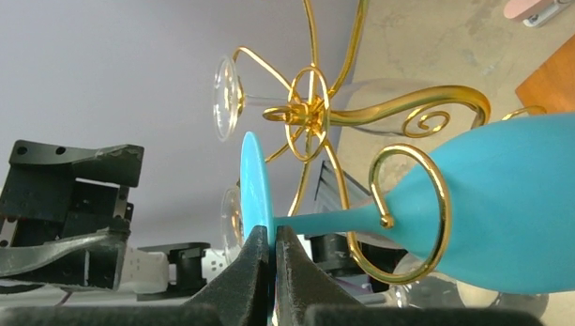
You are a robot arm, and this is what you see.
[request] what depth is the spot at (129, 283) at
I need it in inches.
[reply] 21.9
[request] The spot at (556, 252) is how far from the camera? I need it in inches.
[reply] 5.6
[request] Depth estimate for the spot at (110, 245), please. I need it in inches.
[reply] 10.5
[request] How far is the spot at (382, 108) from where the picture was taken? I need it in inches.
[reply] 10.1
[request] The spot at (502, 108) or the spot at (230, 103), which one's closer?
[reply] spot at (230, 103)
[request] Could you estimate how far the spot at (160, 252) is from the camera? I need it in inches.
[reply] 25.9
